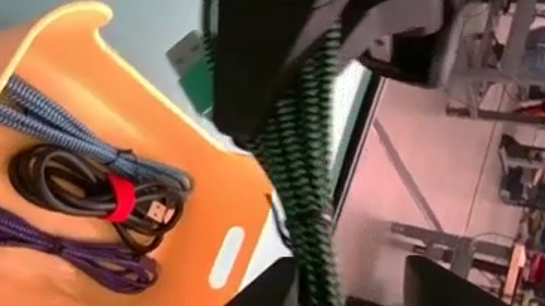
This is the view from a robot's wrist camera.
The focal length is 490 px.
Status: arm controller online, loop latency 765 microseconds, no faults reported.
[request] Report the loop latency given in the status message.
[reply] 765 microseconds
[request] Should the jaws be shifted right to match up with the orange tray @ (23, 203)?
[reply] Nope.
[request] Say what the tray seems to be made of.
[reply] It seems to be made of smooth plastic.
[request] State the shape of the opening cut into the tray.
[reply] A rounded, elongated slot
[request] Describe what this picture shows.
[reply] A blurry dark green braided cable hangs close to the camera, with bundled cables lying in an orange tray on the left and a pale floor with lab-like furniture on the right.
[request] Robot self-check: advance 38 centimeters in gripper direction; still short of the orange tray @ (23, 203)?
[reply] Nope.
